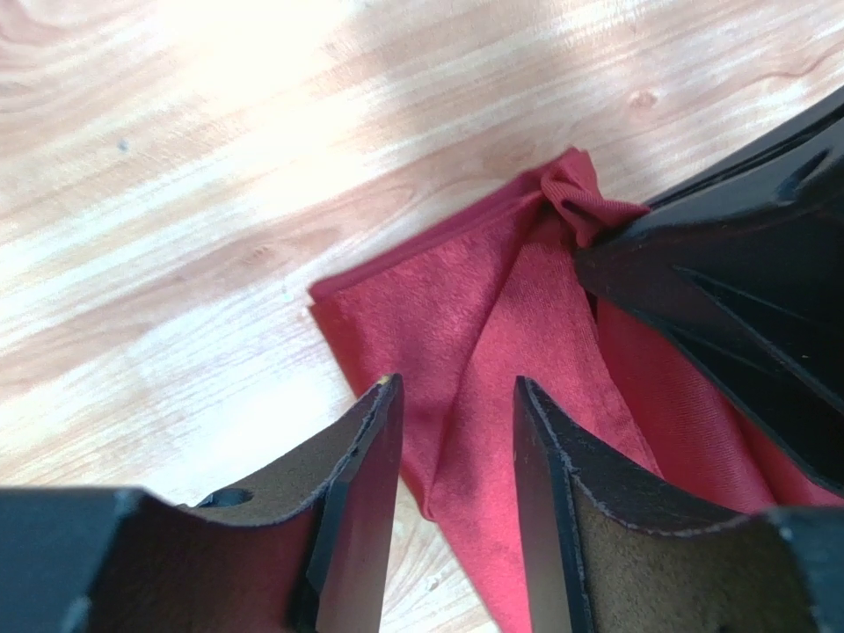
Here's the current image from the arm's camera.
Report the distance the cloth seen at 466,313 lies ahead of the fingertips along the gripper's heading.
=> Roughly 3.6cm ahead of the tips.
